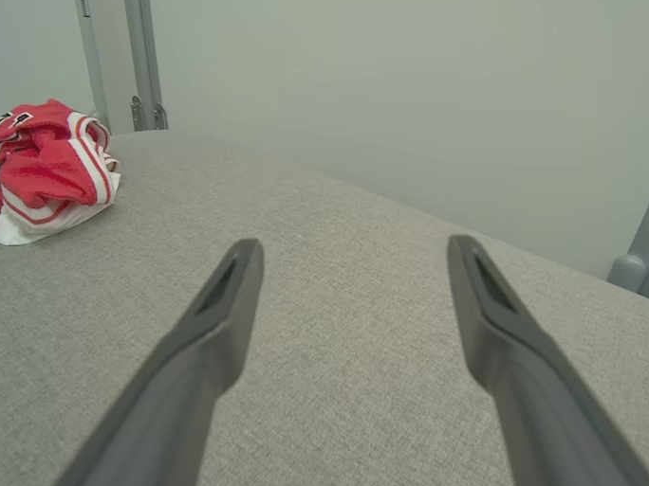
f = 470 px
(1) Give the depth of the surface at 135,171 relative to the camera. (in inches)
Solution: 17.7 inches.
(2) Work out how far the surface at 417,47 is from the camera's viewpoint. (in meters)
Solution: Roughly 0.618 meters.
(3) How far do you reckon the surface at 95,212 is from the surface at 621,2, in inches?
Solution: I'd say 22.5 inches.
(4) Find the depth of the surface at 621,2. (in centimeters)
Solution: Around 47.8 centimeters.
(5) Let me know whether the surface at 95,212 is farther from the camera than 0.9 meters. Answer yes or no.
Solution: no
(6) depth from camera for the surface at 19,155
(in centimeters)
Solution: Somewhere near 34.2 centimeters.
